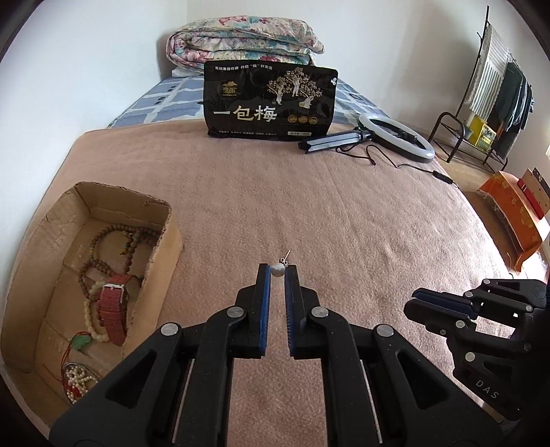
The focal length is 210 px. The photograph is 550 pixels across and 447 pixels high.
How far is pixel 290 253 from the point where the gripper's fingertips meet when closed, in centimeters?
9.8

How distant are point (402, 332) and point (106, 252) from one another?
339 mm

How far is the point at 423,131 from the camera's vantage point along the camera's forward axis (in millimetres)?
1593

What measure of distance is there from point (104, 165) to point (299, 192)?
34.7 cm

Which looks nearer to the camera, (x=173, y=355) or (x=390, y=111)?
(x=173, y=355)

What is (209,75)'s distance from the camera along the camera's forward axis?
0.285 m

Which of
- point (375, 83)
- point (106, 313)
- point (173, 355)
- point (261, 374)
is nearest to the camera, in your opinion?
point (173, 355)

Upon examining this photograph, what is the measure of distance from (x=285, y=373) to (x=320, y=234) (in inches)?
6.30

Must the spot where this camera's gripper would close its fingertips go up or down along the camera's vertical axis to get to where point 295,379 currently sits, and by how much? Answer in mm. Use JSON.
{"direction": "down", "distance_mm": 104}

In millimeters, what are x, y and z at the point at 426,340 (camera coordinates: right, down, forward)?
(174, 142, 166)

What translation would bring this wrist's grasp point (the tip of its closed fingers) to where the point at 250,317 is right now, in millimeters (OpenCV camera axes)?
(-10, 4, -55)

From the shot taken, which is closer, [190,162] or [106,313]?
[106,313]

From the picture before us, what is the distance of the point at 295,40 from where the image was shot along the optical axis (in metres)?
0.695

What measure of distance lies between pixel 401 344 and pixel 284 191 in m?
0.252

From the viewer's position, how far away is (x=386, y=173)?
0.368 meters

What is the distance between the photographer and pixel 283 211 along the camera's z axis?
26.7 centimetres

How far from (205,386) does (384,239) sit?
0.271 m

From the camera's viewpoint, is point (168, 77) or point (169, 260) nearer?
point (169, 260)

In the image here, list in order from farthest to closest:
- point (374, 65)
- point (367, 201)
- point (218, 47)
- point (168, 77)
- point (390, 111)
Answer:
point (390, 111)
point (374, 65)
point (168, 77)
point (218, 47)
point (367, 201)

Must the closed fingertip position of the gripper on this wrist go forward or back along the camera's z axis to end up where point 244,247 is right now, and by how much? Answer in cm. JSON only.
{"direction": "forward", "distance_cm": 9.5}

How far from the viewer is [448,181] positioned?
1.330ft

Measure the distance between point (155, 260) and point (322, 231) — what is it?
0.612 ft

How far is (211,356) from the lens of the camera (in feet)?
0.177

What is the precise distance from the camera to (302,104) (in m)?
0.335

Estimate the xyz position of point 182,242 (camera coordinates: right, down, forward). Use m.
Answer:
(-0.100, 0.027, 0.210)

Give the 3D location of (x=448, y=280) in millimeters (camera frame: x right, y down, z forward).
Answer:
(252, 92, 221)

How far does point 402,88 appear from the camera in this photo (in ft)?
4.193
